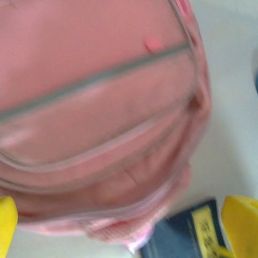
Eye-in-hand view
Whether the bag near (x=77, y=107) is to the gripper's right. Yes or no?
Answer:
no
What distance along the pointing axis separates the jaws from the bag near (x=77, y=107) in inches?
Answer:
about 3.6 inches
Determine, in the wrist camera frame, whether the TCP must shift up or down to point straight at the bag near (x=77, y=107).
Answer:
up
